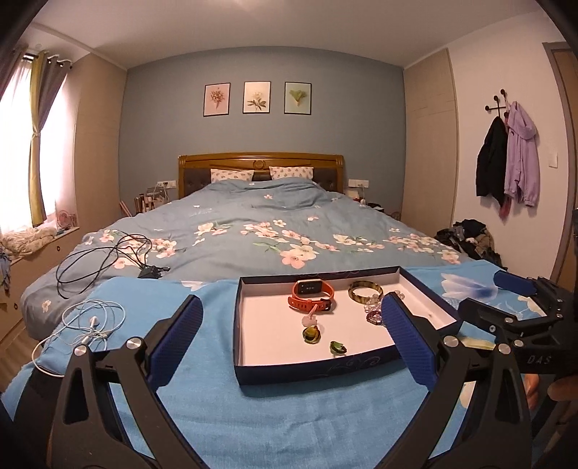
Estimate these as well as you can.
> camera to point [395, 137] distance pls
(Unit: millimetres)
approx. 2344 mm
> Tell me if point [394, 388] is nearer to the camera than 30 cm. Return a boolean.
true
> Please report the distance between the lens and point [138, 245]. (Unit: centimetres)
approx. 78.0 cm
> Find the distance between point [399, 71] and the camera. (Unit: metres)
approx. 2.082 m
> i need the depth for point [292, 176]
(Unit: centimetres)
approx. 210.8 cm
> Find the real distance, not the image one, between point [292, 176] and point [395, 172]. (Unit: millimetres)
approx. 1341 mm
